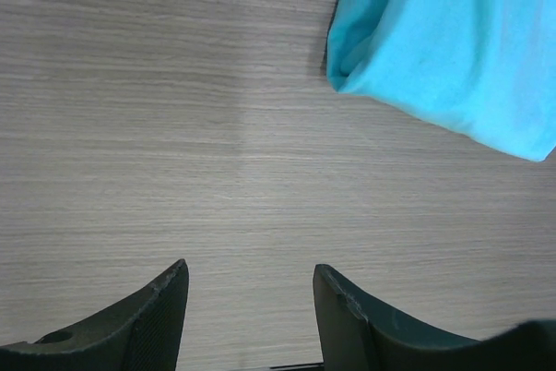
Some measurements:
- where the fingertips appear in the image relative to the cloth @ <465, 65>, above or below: below
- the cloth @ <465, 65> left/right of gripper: right
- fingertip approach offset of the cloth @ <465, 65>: 14 cm
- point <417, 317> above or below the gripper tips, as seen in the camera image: below
